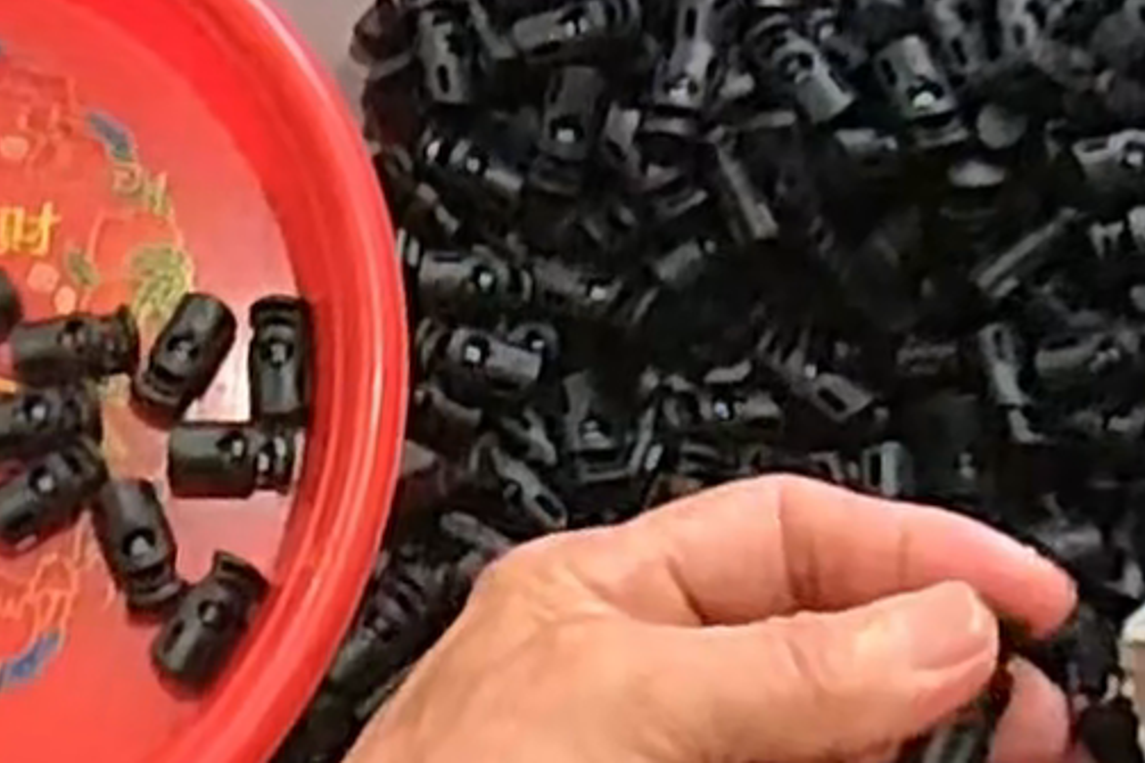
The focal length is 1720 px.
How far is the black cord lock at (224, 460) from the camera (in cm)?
37.0
